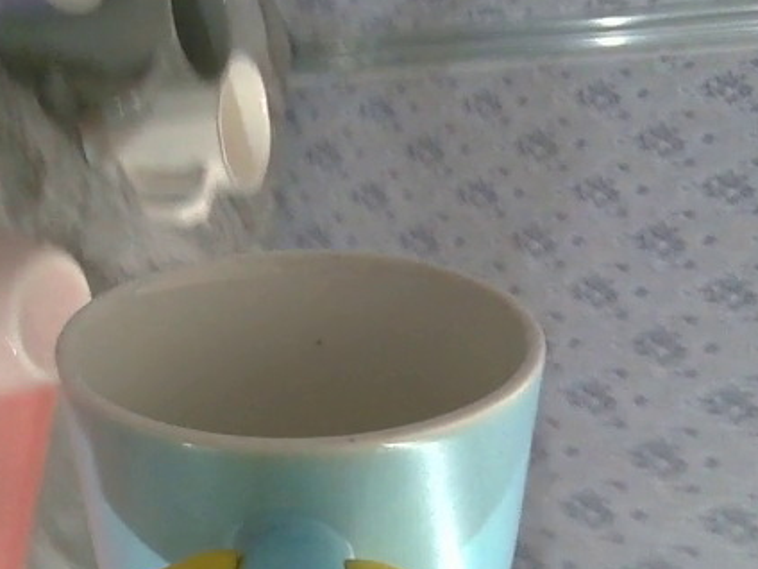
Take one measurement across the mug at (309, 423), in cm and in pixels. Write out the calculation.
Actual size: about 7.3 cm
Endpoints: (71, 413), (531, 434)
Size in pixels = sqrt((531 - 71)^2 + (434 - 413)^2) = 460 px
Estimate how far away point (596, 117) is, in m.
0.796
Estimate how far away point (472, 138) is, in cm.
84.0
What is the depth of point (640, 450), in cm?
71.1
